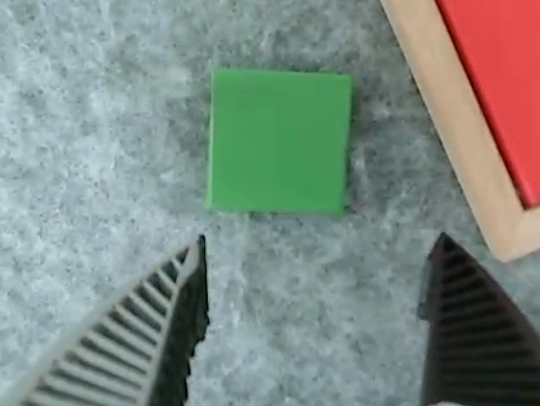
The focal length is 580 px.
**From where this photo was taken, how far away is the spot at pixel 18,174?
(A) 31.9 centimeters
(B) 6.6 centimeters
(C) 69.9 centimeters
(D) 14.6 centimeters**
D

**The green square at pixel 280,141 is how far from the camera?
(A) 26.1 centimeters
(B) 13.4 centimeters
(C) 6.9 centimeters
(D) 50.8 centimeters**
B

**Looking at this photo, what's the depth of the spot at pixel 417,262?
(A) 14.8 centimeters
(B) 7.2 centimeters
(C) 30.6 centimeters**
A

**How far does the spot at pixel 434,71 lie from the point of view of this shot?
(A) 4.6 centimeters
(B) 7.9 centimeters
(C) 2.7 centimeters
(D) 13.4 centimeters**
D

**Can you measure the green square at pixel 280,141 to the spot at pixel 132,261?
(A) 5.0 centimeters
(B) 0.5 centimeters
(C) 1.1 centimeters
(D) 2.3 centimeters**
A

